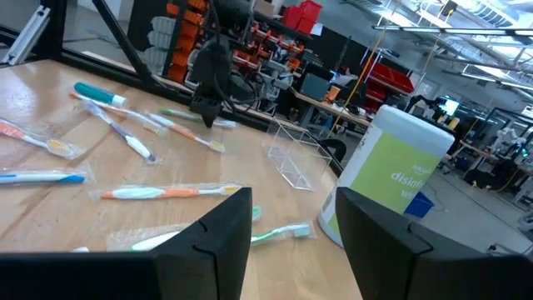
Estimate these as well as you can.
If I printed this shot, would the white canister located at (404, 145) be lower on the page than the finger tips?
No.

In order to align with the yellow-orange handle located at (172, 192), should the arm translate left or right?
Left.

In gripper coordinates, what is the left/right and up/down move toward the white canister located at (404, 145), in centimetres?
16.3 cm to the right, then 5.7 cm down.

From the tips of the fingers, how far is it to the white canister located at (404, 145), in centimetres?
28.5 cm.

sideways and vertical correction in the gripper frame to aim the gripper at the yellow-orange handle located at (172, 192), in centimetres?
14.0 cm to the left, then 12.4 cm down.

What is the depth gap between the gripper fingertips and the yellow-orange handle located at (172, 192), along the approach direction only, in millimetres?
225 mm.

